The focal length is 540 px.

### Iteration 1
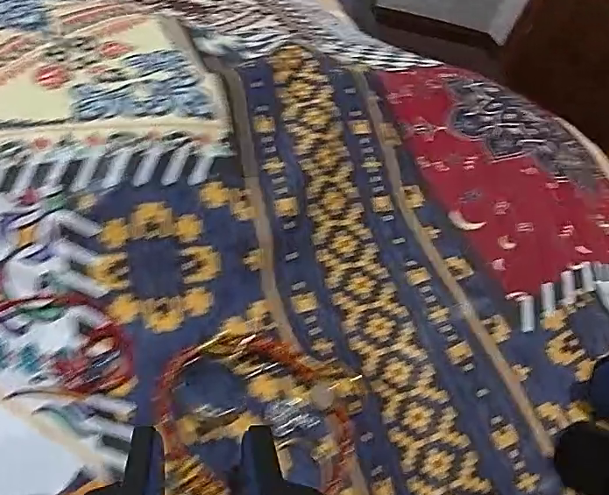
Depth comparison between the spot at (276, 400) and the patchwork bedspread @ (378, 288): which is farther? the patchwork bedspread @ (378, 288)
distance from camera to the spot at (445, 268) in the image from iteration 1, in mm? 207 millimetres
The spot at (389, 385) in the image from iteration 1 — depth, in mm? 178 millimetres

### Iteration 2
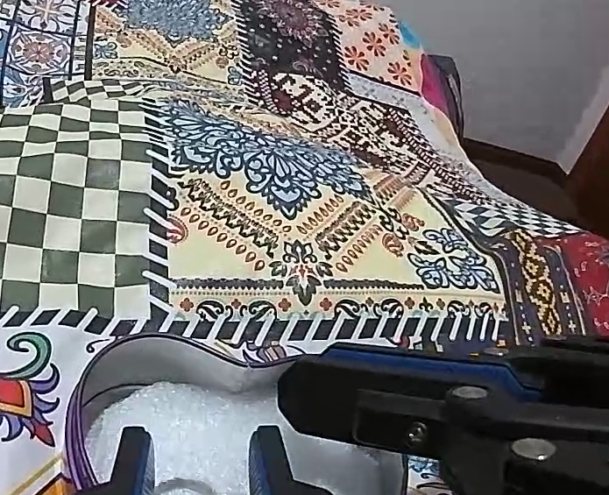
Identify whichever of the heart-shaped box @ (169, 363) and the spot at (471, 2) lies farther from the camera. the spot at (471, 2)

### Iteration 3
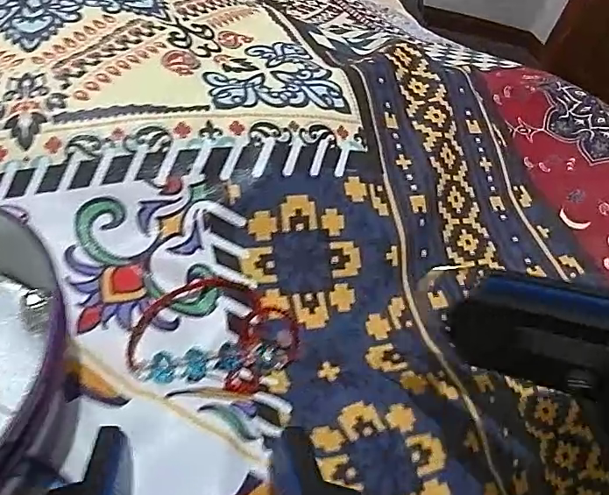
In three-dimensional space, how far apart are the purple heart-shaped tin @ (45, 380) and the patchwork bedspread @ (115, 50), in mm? 126 millimetres
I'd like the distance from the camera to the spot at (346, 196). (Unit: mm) 179 millimetres

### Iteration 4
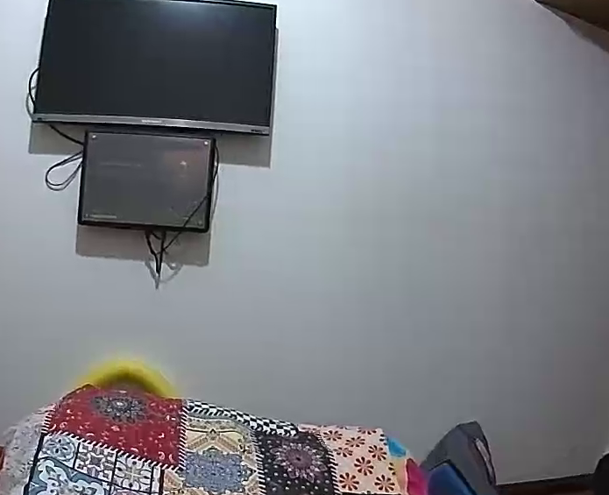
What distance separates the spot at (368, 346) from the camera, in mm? 1750 millimetres
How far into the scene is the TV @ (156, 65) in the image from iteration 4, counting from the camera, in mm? 1513 millimetres
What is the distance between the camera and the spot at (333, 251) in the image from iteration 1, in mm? 202 millimetres
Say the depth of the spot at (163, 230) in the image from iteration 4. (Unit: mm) 1552 millimetres
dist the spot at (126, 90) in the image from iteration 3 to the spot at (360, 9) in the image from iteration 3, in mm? 389 millimetres
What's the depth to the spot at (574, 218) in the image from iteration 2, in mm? 1996 millimetres
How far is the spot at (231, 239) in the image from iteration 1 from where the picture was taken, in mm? 180 millimetres
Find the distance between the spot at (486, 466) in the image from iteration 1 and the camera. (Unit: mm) 157 millimetres
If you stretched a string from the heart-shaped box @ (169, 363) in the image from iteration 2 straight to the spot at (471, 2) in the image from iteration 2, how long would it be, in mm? 1709 millimetres
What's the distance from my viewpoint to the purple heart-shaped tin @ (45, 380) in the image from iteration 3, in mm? 89 millimetres
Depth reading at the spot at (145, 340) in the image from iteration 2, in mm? 147 millimetres
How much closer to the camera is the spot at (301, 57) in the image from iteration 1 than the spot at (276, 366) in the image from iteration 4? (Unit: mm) 1449 millimetres
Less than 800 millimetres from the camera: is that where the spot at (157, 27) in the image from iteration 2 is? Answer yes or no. yes
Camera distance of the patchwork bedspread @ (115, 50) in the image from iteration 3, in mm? 171 millimetres
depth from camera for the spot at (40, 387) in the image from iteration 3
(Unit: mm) 86 millimetres
